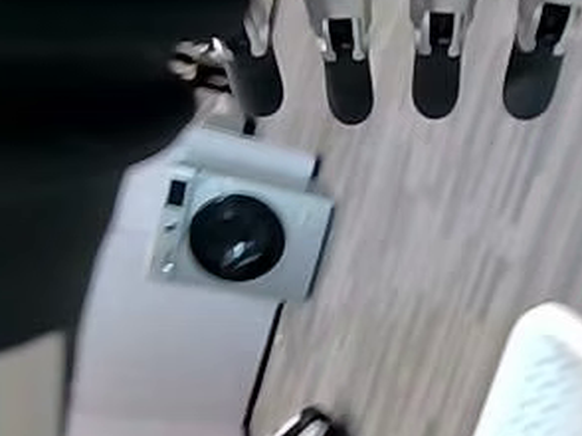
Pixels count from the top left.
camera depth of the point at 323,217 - 2.26 m
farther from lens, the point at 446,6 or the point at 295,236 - The point at 295,236
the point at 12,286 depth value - 0.08 m
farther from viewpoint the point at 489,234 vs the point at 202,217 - The point at 202,217
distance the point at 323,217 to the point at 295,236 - 0.13 m
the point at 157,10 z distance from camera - 0.06 m
